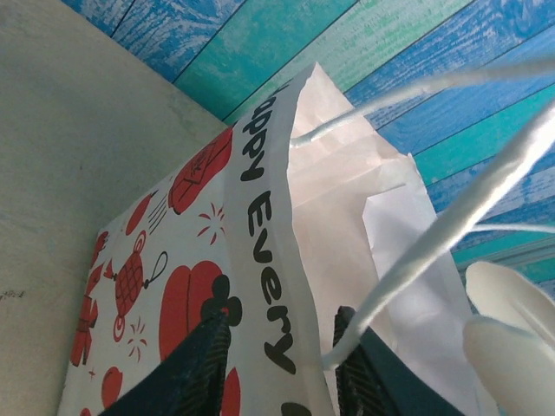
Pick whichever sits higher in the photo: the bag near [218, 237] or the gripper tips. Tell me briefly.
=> The bag near [218, 237] is higher in the photo.
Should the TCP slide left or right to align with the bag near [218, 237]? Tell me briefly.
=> Should be left.
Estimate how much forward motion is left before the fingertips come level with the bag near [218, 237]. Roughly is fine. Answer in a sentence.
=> I'd say 6 cm.
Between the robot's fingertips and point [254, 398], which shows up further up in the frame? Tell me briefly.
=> In the frame, the robot's fingertips appear further up.
